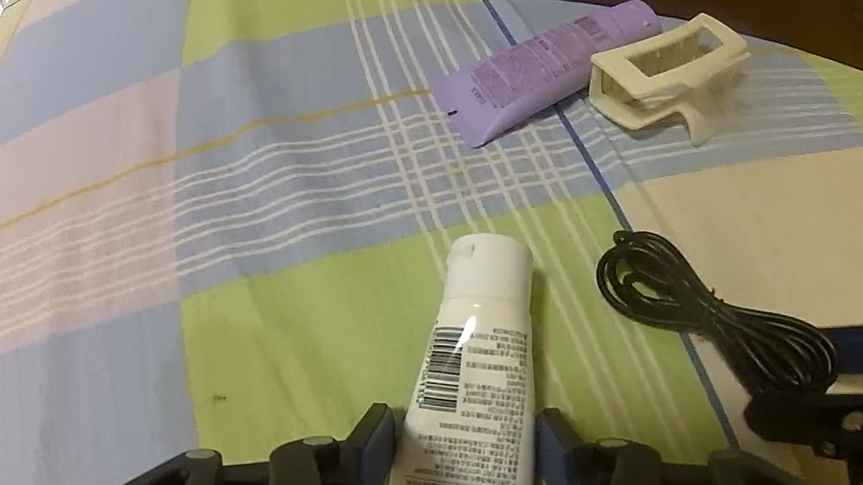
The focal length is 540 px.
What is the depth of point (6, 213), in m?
0.205
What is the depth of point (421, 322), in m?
0.186
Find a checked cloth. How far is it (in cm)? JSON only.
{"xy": [280, 134], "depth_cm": 22.4}
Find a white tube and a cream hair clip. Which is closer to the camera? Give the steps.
White tube: at (475, 379), depth ≈ 14.9 cm
Cream hair clip: at (670, 76), depth ≈ 20.5 cm
Depths: 14.9 < 20.5
Closer to the camera: white tube
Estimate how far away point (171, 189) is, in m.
0.211
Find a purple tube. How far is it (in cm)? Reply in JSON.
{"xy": [547, 69], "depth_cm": 22.0}
